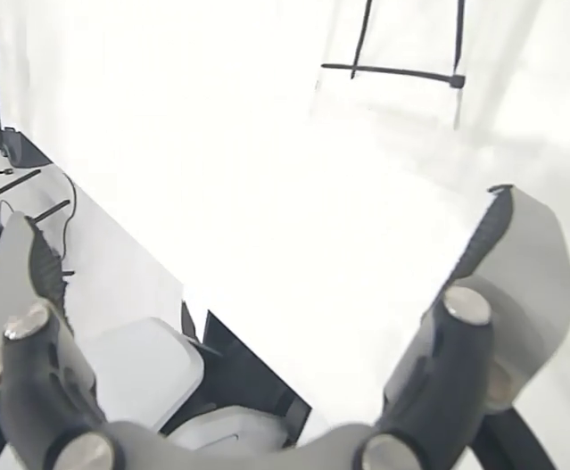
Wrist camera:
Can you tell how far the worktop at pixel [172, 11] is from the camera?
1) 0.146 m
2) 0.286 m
2
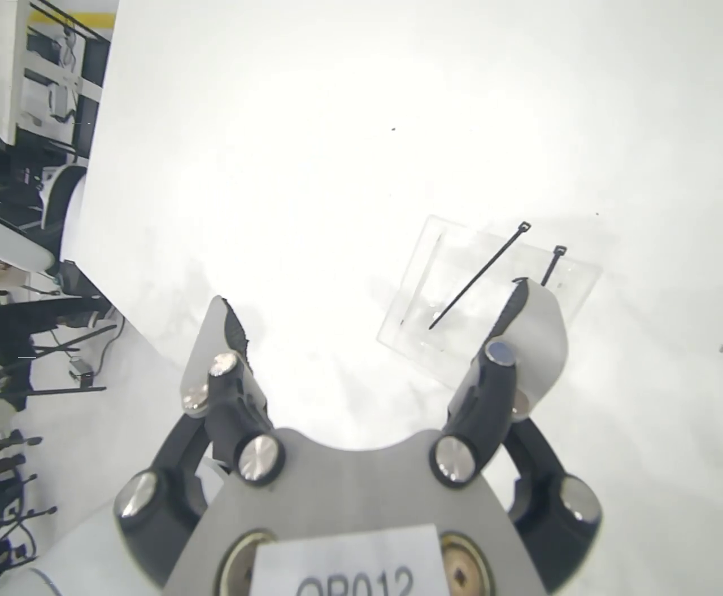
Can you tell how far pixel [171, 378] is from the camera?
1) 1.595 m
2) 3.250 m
1
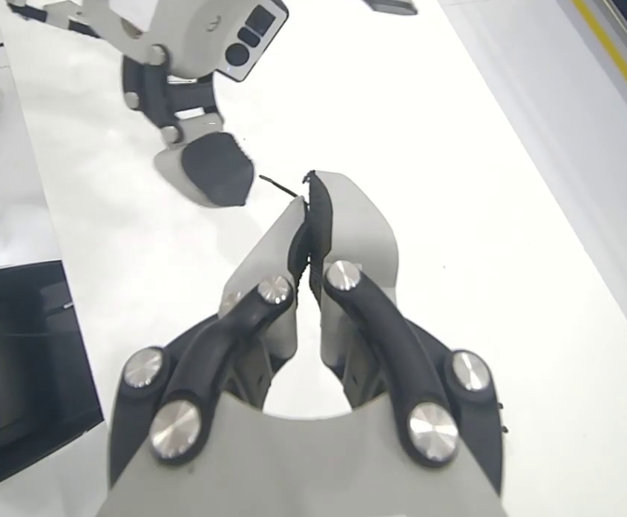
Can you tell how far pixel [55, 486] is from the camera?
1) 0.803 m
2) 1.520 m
1
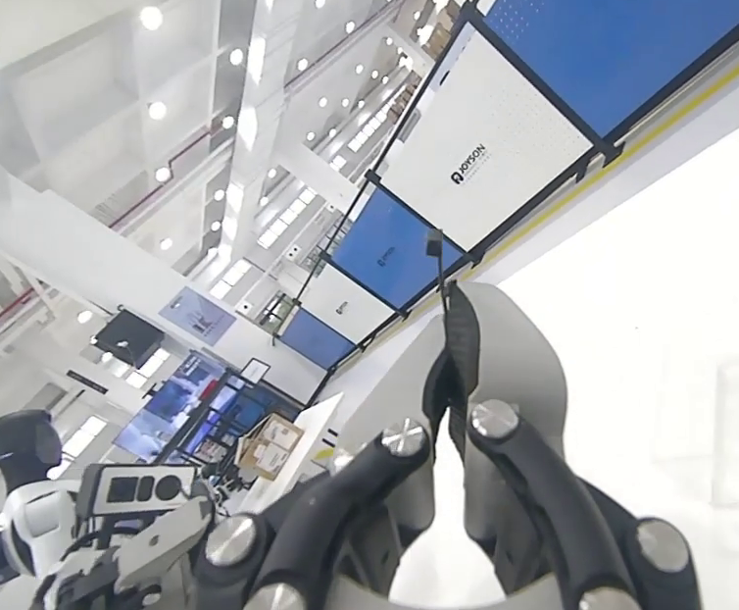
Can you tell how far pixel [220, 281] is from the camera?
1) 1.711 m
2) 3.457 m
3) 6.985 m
3
